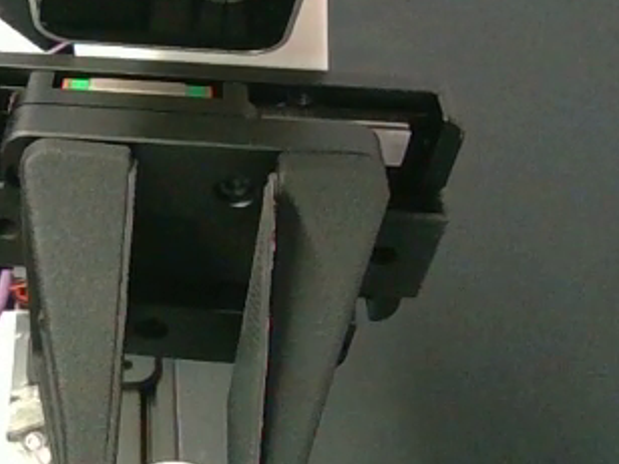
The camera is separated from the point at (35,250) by 5.9 inches.
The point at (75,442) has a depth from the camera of 5.7 inches.
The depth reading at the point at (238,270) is 7.4 inches.
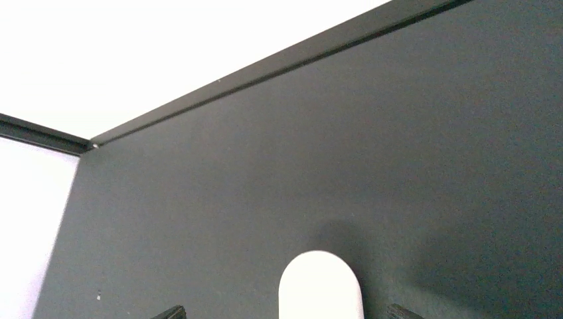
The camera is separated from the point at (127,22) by 8.8 inches.
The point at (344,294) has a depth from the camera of 4.6 inches.
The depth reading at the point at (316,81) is 7.5 inches.
